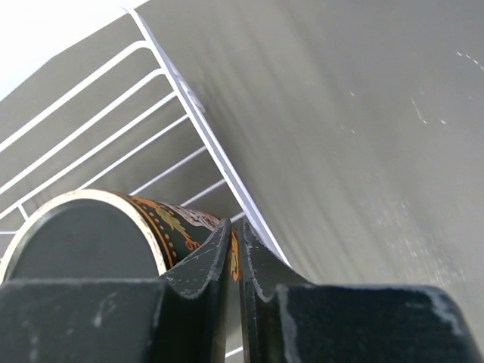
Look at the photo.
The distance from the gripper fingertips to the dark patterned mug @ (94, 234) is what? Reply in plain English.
Around 2.6 in, I'd say.
